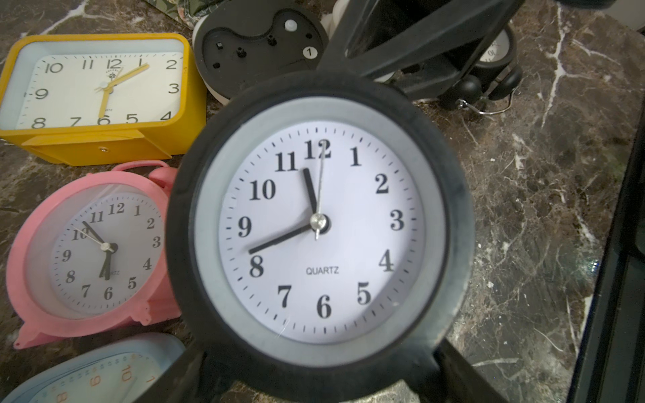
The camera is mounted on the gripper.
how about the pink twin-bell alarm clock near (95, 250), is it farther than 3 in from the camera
Yes.
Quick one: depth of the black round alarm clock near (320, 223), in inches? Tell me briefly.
Looks like 3.2 in.
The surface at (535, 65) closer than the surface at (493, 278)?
No.
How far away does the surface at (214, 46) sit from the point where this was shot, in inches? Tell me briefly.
Roughly 7.7 in from the viewpoint.
